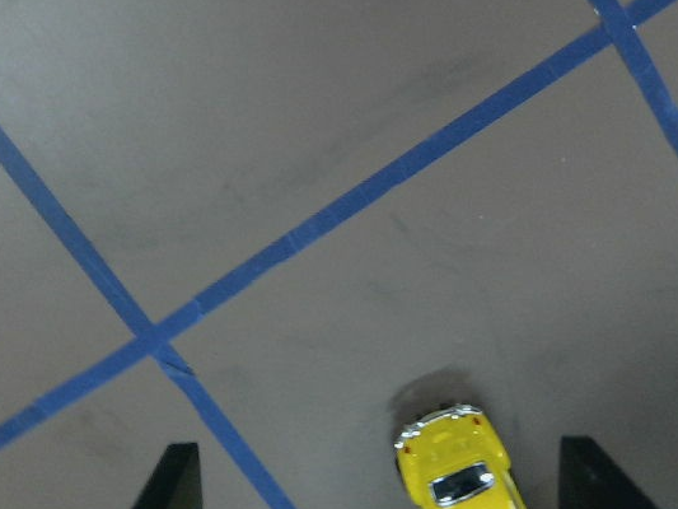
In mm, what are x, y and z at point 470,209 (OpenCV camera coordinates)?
(57, -20, 258)

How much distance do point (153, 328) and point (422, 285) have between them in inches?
4.81

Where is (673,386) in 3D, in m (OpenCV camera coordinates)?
(0.156, 0.061, 0.278)

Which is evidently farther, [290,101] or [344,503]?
[344,503]

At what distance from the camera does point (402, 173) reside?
0.833 ft

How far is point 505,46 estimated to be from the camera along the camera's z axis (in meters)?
0.244

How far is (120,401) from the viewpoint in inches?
10.72

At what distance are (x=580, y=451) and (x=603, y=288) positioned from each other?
0.485 ft

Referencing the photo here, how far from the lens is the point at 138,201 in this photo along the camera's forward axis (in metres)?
0.253

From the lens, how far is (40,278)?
10.20 inches

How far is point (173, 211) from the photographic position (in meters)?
0.255

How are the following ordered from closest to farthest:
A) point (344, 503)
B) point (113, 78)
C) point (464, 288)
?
point (113, 78) → point (464, 288) → point (344, 503)

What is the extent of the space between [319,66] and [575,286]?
0.148 metres

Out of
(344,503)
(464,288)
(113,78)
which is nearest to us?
(113,78)

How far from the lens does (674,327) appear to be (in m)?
0.272

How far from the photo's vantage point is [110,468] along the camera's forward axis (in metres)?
0.279

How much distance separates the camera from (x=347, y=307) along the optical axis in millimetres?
266

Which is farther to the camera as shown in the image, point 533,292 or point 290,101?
point 533,292

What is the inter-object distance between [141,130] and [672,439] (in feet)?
0.924

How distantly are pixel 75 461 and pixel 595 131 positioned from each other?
10.94 inches

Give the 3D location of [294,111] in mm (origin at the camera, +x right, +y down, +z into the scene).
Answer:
(-19, -60, 247)

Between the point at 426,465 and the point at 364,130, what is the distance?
5.73 inches
